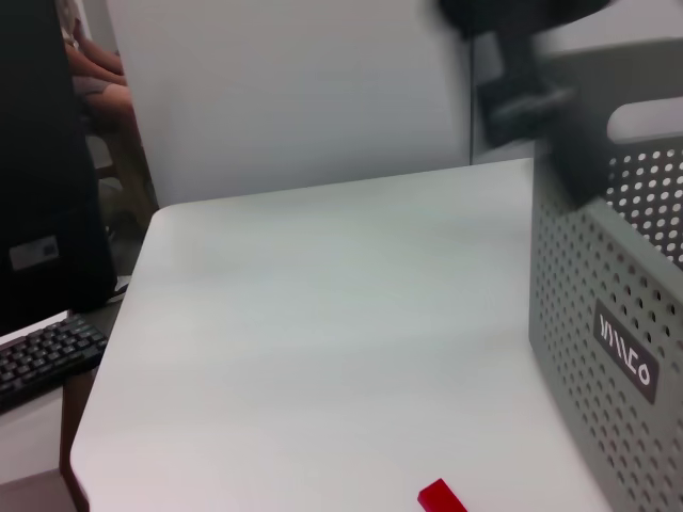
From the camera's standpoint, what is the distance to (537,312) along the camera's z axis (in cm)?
41.7

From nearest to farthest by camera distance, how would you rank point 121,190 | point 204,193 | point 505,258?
point 505,258
point 204,193
point 121,190

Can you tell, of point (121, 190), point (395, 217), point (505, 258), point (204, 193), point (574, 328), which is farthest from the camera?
point (121, 190)

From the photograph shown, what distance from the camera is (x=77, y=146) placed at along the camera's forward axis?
681 mm

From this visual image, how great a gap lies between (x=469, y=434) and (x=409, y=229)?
0.900 feet

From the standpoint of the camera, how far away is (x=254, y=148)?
2.515 ft

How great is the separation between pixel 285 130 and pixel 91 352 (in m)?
0.364

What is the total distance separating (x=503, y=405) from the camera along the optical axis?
1.322ft

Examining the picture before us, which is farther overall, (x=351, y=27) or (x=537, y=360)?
(x=351, y=27)

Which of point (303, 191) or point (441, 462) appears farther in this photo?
point (303, 191)

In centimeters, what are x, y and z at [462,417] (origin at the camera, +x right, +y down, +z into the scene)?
(7.0, 9.7, 39.8)

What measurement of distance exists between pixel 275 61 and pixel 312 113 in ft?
0.232

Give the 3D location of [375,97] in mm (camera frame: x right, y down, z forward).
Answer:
(32, -187, 748)

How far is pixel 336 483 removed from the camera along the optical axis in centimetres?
36.2

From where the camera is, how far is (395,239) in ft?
2.000

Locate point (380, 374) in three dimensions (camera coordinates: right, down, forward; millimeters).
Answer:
(22, 79, 440)

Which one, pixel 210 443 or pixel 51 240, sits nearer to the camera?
pixel 210 443

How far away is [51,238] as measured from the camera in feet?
2.330

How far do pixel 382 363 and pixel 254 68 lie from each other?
41.4 cm

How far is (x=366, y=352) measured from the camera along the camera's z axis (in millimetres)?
463

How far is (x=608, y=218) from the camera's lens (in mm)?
287

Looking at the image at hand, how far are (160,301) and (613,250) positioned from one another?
38.4 cm

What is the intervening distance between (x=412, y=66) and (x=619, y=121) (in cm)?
27.0
